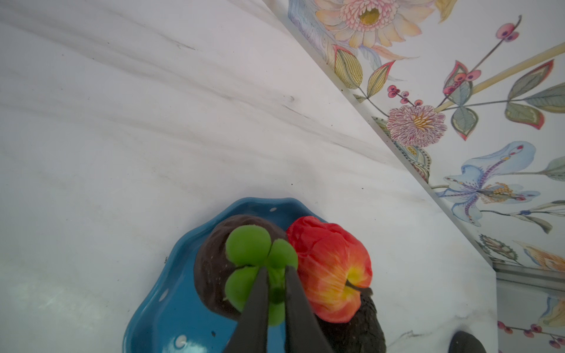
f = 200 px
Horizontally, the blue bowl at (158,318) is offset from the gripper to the left.
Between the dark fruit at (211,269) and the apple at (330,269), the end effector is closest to the dark fruit.
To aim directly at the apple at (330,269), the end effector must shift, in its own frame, down.
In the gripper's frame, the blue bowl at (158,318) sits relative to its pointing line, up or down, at 5 centimetres down.
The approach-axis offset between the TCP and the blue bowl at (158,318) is 1 centimetre.
